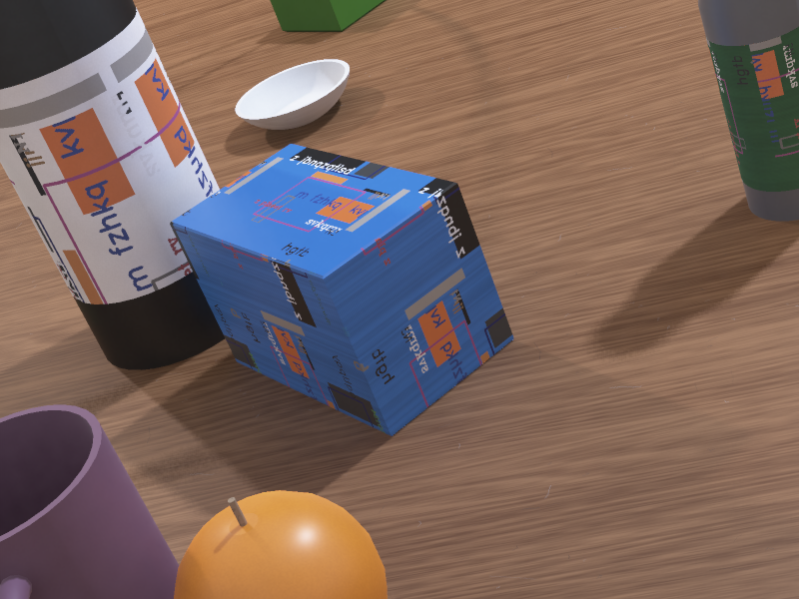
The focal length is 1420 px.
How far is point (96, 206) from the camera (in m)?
0.649
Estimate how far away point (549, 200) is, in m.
0.702
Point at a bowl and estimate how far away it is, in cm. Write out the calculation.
Pixel: (294, 95)
Edges: (246, 121), (348, 70)
Apparent size = √((348 - 246)² + (121 - 70)²) = 114 px
Real size ≈ 7.5 cm
Depth = focal length × real size / apparent size = 1420 × 7.5 / 114 = 93.4 cm
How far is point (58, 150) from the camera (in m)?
0.635
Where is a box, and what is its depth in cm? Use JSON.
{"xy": [347, 282], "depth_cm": 54.7}
